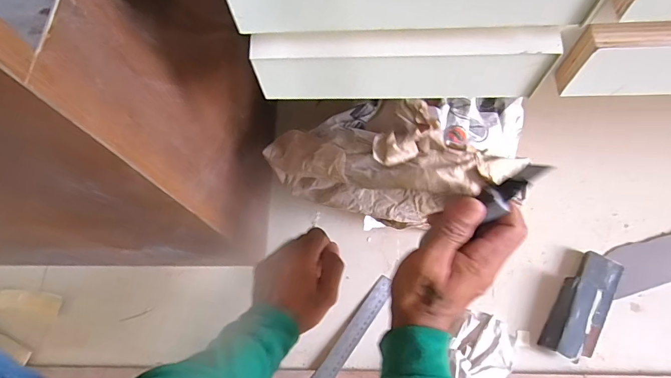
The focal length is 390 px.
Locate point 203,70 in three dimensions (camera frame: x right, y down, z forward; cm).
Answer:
(-13.1, -11.8, 39.3)

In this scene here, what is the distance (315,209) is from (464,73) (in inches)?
17.12

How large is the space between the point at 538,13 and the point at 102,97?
264 mm

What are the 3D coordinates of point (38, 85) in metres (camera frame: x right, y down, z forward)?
(-0.148, -0.051, 0.197)

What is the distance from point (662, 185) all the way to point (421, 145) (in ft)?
1.817

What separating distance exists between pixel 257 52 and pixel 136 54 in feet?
0.303

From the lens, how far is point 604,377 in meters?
0.556

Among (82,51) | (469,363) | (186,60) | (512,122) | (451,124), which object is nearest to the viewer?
(82,51)

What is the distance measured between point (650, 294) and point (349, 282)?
0.466 m

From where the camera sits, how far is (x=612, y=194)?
66.8cm

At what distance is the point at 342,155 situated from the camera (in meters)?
0.405

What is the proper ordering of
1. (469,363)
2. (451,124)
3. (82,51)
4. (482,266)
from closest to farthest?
(82,51), (482,266), (451,124), (469,363)

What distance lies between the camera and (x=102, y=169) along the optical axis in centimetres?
28.0

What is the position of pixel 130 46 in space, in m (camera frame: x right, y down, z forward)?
(-0.143, -0.099, 0.275)

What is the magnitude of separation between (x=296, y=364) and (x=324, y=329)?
6.4cm

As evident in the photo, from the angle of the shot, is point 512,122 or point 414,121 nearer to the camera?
point 414,121

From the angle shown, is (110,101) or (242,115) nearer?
(110,101)

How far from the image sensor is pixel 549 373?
569 mm

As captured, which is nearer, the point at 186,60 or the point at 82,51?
the point at 82,51

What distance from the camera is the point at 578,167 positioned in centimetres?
68.8

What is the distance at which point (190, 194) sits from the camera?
37.5 centimetres

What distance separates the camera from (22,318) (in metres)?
0.637

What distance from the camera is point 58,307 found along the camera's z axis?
2.053ft
